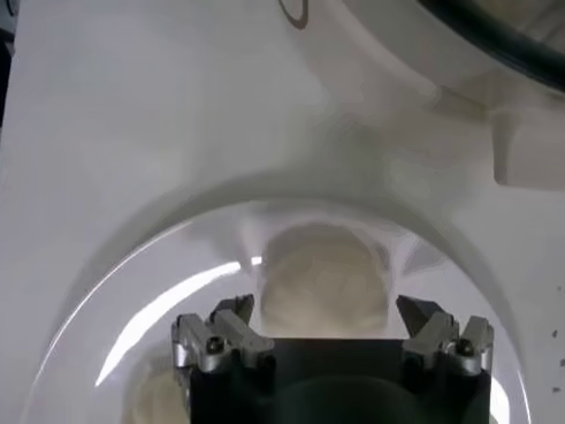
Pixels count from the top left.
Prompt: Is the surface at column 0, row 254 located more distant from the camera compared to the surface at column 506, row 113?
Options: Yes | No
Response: Yes

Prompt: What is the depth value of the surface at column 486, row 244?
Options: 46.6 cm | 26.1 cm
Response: 26.1 cm

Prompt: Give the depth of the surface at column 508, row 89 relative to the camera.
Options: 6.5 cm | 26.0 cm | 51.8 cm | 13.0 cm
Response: 13.0 cm

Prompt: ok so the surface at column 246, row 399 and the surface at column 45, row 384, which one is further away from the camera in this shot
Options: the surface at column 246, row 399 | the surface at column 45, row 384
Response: the surface at column 45, row 384

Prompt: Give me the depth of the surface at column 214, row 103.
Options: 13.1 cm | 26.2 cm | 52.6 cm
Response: 26.2 cm

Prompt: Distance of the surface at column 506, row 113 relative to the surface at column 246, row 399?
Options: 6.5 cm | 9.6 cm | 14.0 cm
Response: 14.0 cm

